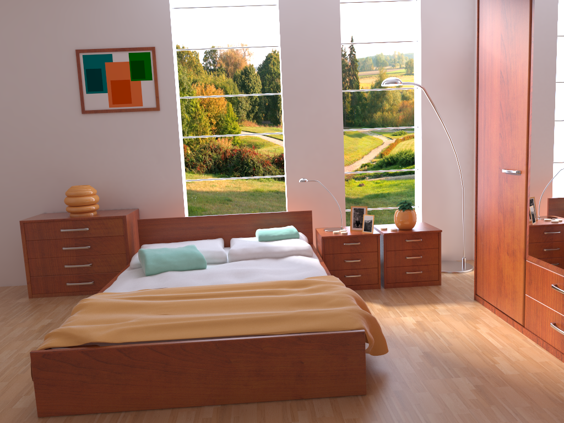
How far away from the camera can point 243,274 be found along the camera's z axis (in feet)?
10.1

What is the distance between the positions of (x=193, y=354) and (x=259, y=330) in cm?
30

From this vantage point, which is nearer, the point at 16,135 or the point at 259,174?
the point at 16,135

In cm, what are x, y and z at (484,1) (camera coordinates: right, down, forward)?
(124, -128, 299)

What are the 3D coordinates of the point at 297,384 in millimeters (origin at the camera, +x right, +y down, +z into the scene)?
(66, 755, 2136)

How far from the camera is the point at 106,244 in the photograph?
3827 millimetres

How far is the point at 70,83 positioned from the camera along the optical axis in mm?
4038

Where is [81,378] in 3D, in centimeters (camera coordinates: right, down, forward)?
(-86, 71, 208)

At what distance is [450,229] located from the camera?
438 cm

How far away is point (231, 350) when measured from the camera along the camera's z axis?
210 centimetres

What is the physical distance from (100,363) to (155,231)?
199 centimetres

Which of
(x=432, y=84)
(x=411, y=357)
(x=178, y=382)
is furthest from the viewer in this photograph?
(x=432, y=84)

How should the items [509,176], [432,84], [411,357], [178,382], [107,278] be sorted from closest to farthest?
[178,382] → [411,357] → [509,176] → [107,278] → [432,84]

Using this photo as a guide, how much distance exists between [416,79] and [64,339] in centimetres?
350

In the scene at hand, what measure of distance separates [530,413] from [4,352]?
2.74m

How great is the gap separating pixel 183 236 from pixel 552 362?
273 cm

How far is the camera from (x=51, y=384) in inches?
81.8

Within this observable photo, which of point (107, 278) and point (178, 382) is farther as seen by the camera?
point (107, 278)

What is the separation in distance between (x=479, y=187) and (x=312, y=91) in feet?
5.43

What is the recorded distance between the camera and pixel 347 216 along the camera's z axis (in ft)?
20.8

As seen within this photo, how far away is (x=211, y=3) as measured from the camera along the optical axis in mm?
5977

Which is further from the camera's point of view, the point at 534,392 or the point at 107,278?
the point at 107,278

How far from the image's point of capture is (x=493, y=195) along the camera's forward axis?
3.01m
